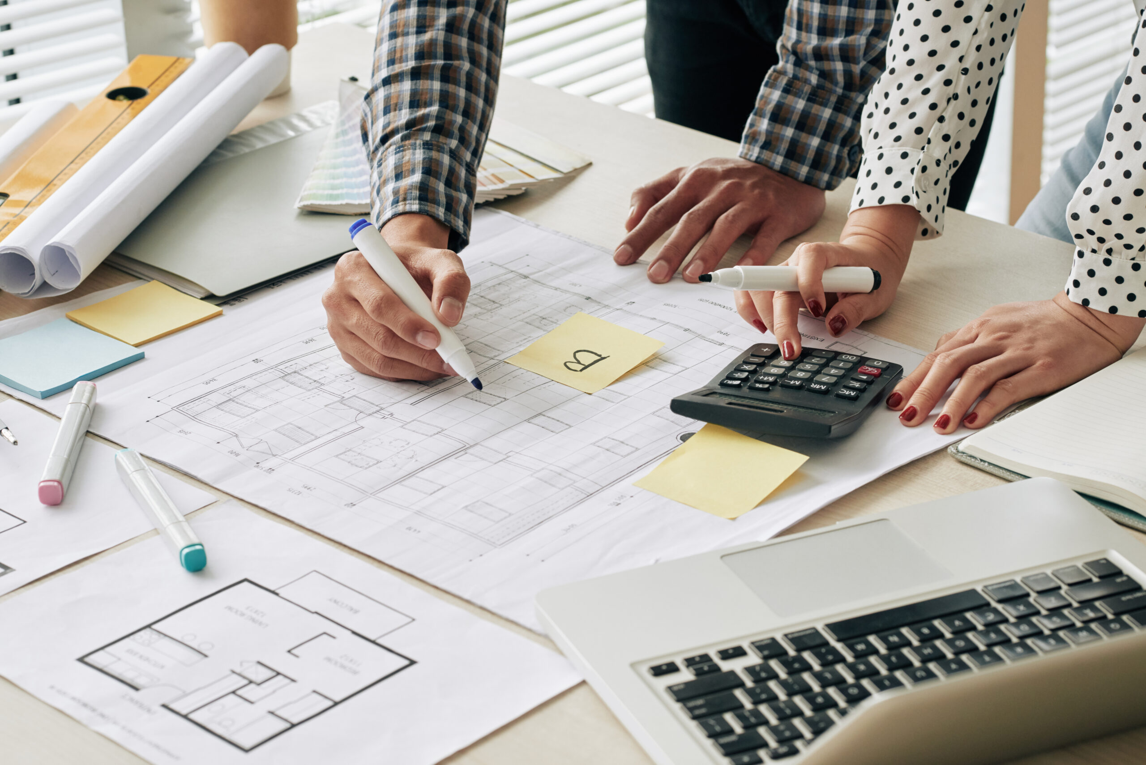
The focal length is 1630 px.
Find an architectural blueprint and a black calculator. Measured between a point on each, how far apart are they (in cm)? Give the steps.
Architectural blueprint: at (494, 441), depth ≈ 102.5 cm
Black calculator: at (793, 393), depth ≈ 102.5 cm
Gap in the image plane ≈ 19.1 cm
Depth gap = 102.5 - 102.5 = 0.0 cm
Straight-line distance = sqrt(gap in the image plane^2 + depth gap^2) = sqrt(19.1^2 + 0.0^2) = 19.1 cm
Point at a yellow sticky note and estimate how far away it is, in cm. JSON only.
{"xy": [721, 472], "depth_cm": 98.4}
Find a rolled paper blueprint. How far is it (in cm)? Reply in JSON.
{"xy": [160, 171], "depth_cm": 129.0}
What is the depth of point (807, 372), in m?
1.05
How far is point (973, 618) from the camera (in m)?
0.82
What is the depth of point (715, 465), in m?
0.99
